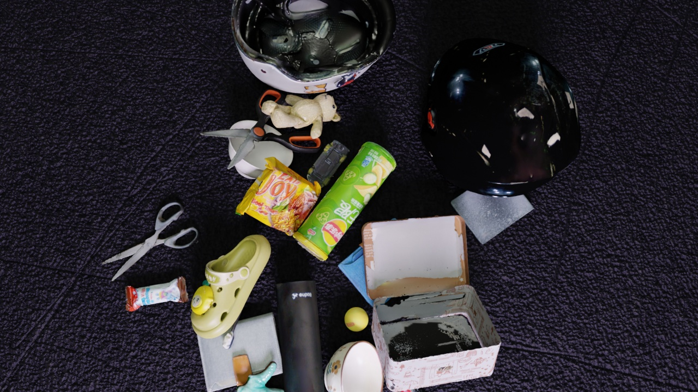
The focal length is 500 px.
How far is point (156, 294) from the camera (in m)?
0.839
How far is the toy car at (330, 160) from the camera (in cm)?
90.0
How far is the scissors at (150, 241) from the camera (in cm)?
87.9
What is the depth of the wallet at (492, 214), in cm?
90.2
